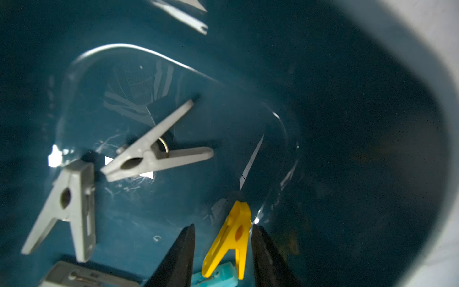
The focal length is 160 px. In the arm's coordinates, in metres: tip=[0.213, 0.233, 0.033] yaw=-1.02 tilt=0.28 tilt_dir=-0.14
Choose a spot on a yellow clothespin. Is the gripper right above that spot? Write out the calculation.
Yellow clothespin: pixel (232, 236)
Where the gripper would land: (220, 214)
Gap right in the image: about 0.006 m
Gap up in the image: about -0.011 m
Image right, in the arm's axes = (cos(yaw), sin(yaw)) = (cos(-1.02), sin(-1.02)) = (0.523, -0.852)
Image up, in the arm's axes = (-sin(yaw), cos(yaw)) = (0.852, 0.523)
Move = gap right * image right + gap up * image up = 0.006 * (0.523, -0.852) + (-0.011) * (0.852, 0.523) = (-0.006, -0.011) m
Goal = tip + move = (0.213, 0.233) + (-0.006, -0.011) = (0.207, 0.222) m
Distance to move = sqrt((-0.006)^2 + (-0.011)^2) = 0.013 m
Lined up (within 0.02 m)? 0.013 < 0.02, so yes
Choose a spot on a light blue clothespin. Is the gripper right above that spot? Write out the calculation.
Light blue clothespin: pixel (218, 275)
Where the gripper would land: (220, 214)
Gap right in the image: about -0.003 m
Gap up in the image: about -0.046 m
Image right, in the arm's axes = (cos(yaw), sin(yaw)) = (cos(-1.02), sin(-1.02)) = (0.523, -0.852)
Image up, in the arm's axes = (-sin(yaw), cos(yaw)) = (0.852, 0.523)
Move = gap right * image right + gap up * image up = -0.003 * (0.523, -0.852) + (-0.046) * (0.852, 0.523) = (-0.041, -0.022) m
Goal = tip + move = (0.213, 0.233) + (-0.041, -0.022) = (0.172, 0.211) m
Distance to move = sqrt((-0.041)^2 + (-0.022)^2) = 0.047 m
Lined up (within 0.02 m)? 0.047 >= 0.02, so no
